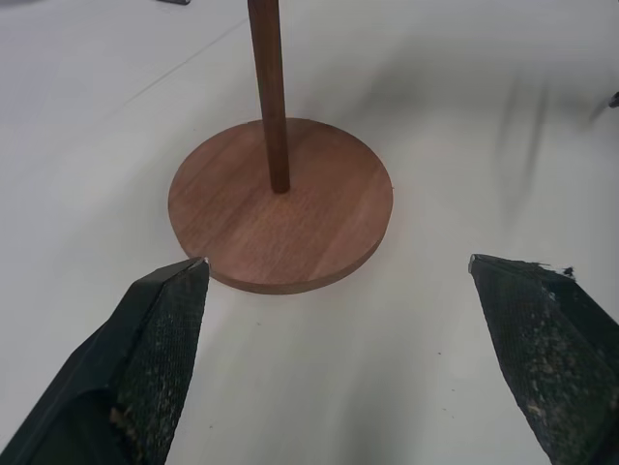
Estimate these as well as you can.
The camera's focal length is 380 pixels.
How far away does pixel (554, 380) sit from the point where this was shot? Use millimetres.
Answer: Around 70 millimetres
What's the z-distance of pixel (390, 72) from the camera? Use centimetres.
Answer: Around 33.9 centimetres
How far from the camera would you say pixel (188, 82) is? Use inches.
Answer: Around 12.7 inches
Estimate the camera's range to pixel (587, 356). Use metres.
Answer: Around 0.062 metres
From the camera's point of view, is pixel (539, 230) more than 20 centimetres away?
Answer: Yes
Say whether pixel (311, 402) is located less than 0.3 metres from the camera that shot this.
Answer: Yes
